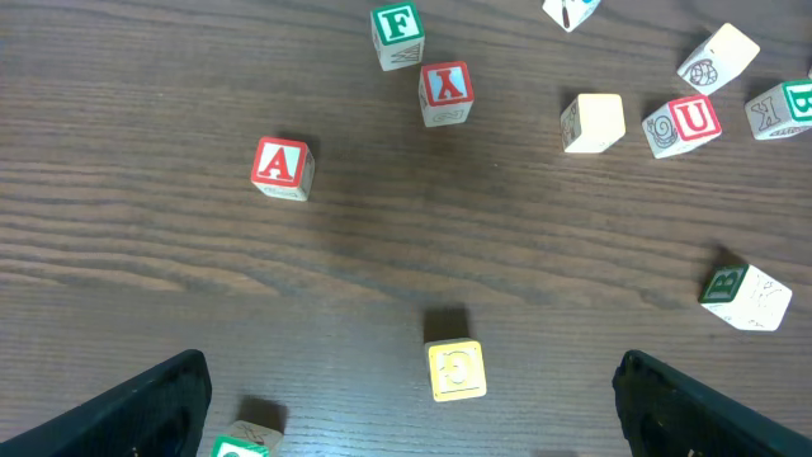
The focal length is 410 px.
<question>From this photo, how wide is the yellow-faced cube at (x=454, y=354), in millimetres?</question>
<answer>30</answer>
<question>Depth of the yellow-faced cube at (x=454, y=354) from the viewer, in millimetres?</question>
<answer>234</answer>
